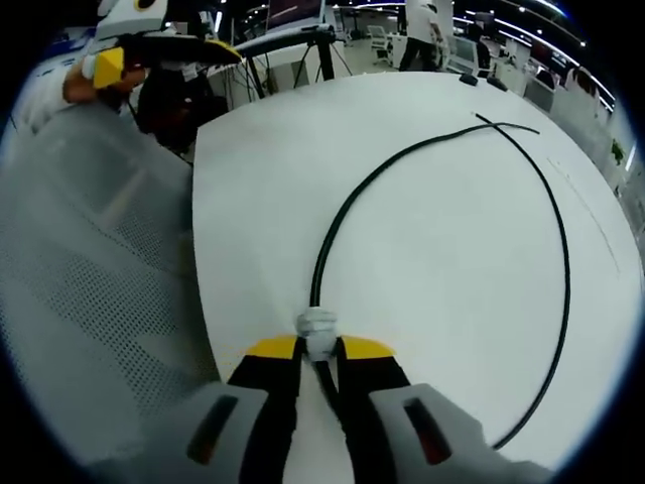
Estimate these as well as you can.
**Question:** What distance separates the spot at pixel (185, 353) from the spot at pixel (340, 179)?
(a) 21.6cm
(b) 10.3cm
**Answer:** (a)

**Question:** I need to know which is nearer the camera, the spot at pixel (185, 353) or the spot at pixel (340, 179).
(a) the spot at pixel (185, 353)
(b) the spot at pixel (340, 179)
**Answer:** (a)

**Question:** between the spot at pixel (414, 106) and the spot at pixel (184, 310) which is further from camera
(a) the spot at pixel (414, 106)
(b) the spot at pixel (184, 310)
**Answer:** (a)

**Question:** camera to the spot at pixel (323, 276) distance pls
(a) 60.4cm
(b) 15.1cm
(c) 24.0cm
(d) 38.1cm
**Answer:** (b)

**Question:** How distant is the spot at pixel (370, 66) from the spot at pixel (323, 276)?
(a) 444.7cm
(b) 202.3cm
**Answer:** (a)

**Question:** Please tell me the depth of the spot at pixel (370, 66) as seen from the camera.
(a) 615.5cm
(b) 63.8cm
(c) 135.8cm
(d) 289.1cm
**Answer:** (d)

